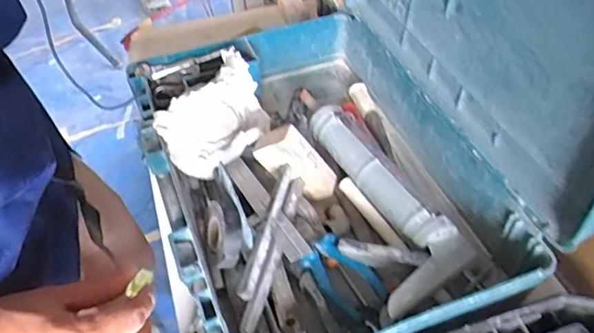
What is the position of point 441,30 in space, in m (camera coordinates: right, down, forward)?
(0.170, -0.160, 0.615)

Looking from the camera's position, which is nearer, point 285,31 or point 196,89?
point 196,89

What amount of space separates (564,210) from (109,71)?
202.0 cm

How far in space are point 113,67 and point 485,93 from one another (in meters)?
1.932

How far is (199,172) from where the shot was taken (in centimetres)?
64.0

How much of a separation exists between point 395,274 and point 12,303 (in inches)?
14.21

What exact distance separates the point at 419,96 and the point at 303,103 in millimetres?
182

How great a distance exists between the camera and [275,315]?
1.680ft

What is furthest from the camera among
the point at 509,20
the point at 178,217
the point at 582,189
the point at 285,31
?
the point at 285,31

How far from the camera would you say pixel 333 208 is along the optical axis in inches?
24.55

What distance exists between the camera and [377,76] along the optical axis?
738mm

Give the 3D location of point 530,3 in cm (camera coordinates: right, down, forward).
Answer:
(21.3, -14.9, 47.7)

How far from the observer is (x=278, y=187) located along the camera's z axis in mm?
589

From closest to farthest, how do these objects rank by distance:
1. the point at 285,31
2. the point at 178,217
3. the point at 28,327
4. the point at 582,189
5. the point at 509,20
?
the point at 28,327 → the point at 582,189 → the point at 509,20 → the point at 178,217 → the point at 285,31

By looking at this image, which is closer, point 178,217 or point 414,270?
point 414,270

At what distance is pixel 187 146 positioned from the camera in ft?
2.109

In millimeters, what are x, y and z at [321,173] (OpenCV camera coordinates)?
(29, 8, 622)

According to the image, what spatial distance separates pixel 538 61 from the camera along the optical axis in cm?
47.9

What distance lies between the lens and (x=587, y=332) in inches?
18.37

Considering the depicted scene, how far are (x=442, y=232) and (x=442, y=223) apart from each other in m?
0.011

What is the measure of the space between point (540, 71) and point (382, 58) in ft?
0.872

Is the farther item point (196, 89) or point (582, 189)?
point (196, 89)

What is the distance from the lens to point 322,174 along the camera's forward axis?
623 mm
